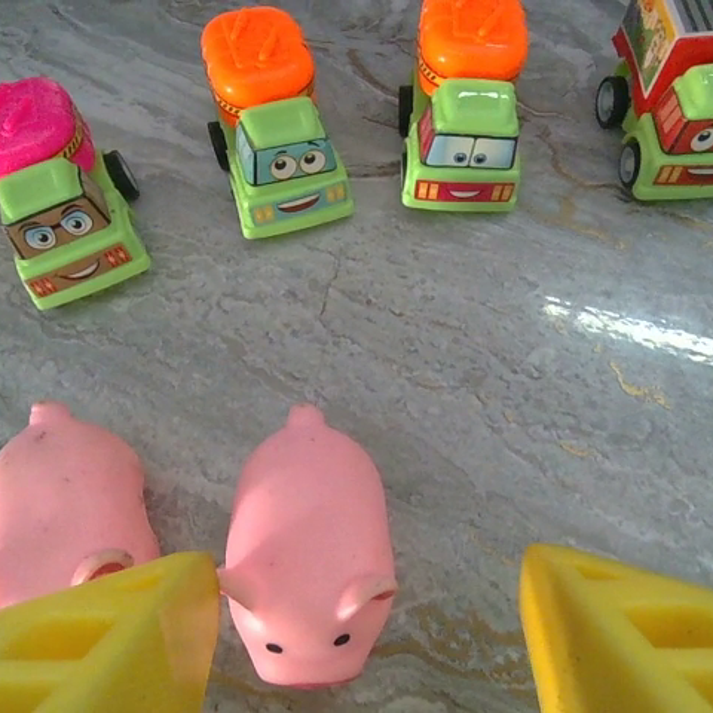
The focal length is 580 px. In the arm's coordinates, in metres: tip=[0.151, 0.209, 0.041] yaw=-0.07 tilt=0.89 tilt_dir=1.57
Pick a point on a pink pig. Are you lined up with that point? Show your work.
Pink pig: pixel (305, 536)
Where the gripper would land, going straight down: (370, 577)
Offset right in the image ≈ -0.011 m
Offset up in the image ≈ 0.006 m
Image right, in the arm's axes = (cos(yaw), sin(yaw)) = (cos(-0.07), sin(-0.07)) = (0.998, -0.070)
Image up, in the arm's axes = (-sin(yaw), cos(yaw)) = (0.070, 0.998)
Move = offset right · image right + offset up · image up = -0.011 · (0.998, -0.070) + 0.006 · (0.070, 0.998) = (-0.011, 0.007) m
Goal = tip + move = (0.151, 0.209) + (-0.011, 0.007) = (0.140, 0.216) m
Distance to move = √((-0.011)² + 0.007²) = 0.013 m
Lined up (within 0.02 m)? 0.013 < 0.02, so yes
